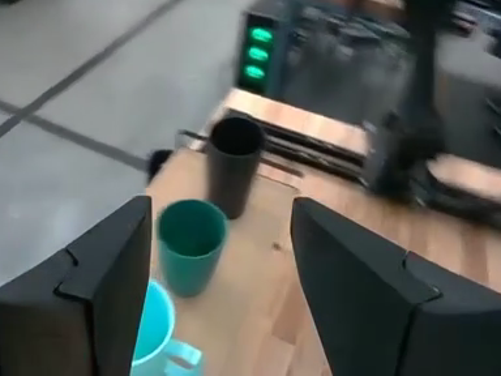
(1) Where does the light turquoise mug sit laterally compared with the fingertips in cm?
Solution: left by 3.7
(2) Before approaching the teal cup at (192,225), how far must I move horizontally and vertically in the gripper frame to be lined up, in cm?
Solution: left by 1.0 and down by 20.1
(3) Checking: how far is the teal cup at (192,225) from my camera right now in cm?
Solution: 49.3
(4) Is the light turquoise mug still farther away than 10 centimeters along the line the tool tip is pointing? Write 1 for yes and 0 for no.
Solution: 1
